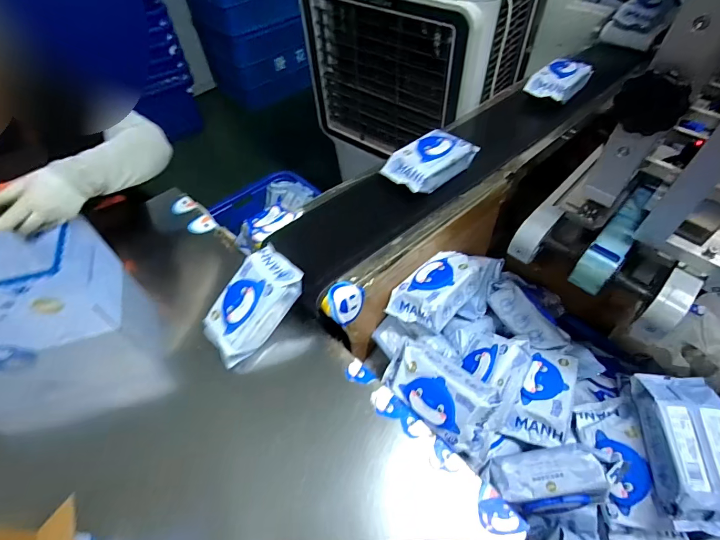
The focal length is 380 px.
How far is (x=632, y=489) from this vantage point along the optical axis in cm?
62.9

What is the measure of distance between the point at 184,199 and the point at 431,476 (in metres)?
0.933

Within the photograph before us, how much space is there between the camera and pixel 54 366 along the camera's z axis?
823mm

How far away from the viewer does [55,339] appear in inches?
30.31

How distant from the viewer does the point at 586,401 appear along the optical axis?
0.763 m

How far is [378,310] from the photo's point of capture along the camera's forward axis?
0.812m

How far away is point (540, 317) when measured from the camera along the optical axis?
818mm

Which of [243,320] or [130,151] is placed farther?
[130,151]

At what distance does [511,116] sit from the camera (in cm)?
144.6

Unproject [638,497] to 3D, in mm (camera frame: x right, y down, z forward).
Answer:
(467, 382, 636)

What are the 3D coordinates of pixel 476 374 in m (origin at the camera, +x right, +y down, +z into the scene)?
(0.220, 0.197, 0.713)

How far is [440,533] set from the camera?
0.561m

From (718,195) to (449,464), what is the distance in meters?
0.597

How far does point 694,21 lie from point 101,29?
104.47 inches

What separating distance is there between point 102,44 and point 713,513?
3061 mm

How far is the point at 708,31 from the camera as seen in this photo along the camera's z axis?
0.423 metres

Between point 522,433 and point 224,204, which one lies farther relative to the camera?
point 224,204

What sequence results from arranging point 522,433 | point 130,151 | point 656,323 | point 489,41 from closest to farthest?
point 656,323 < point 522,433 < point 130,151 < point 489,41

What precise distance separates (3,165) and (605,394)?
141.4 centimetres

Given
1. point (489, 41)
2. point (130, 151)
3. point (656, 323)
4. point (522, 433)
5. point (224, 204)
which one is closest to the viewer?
point (656, 323)

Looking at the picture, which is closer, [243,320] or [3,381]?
[243,320]

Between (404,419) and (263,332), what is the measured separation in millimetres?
305

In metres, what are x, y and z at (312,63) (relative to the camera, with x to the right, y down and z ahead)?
(-0.209, -0.908, 1.665)
